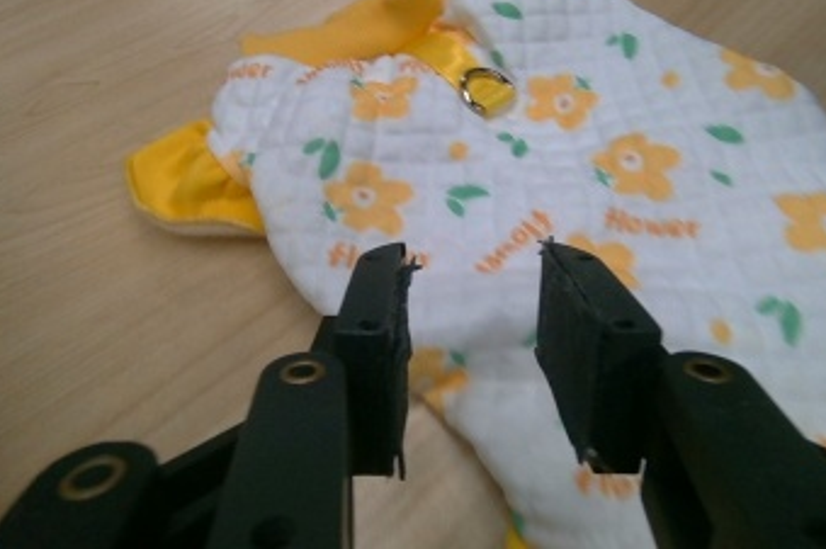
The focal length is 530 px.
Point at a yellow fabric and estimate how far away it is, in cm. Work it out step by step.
Pixel: (185, 190)
Edges: (153, 215), (229, 177)
Apparent span = sqrt((229 - 153)**2 + (215 - 177)**2) = 85 px
Actual span ~ 2.9 cm
Depth = focal length * actual span / apparent span = 530 * 2.9 / 85 = 18.1 cm
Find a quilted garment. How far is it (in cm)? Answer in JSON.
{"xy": [664, 156], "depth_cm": 18.4}
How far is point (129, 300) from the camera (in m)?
0.17
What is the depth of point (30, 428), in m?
0.15
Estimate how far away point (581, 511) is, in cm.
12.4
